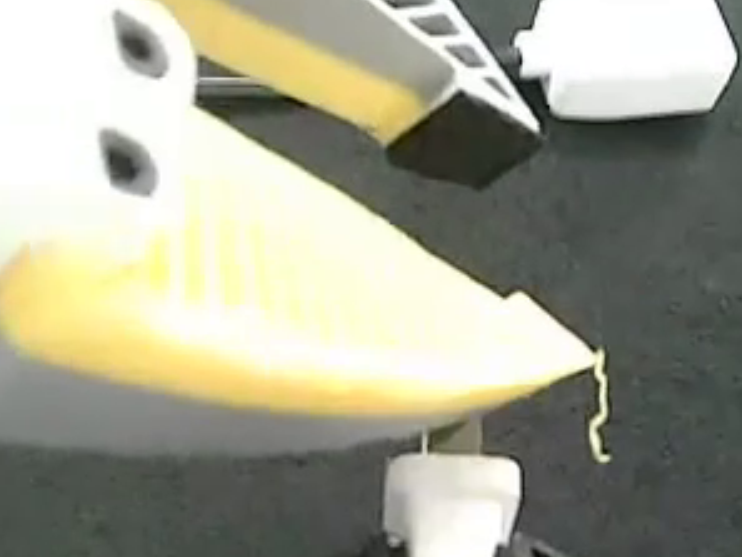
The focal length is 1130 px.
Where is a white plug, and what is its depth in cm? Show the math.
Pixel: (618, 51)
Edge pixels: (521, 57), (733, 45)
Size in pixels = √((733 − 521)² + (57 − 45)²) = 212 px
Real size ≈ 5.4 cm
Distance = focal length × real size / size in pixels = 1130 × 5.4 / 212 = 28.8 cm
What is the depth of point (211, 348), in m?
0.085
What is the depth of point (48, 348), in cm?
7.6
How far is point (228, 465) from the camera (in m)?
0.233
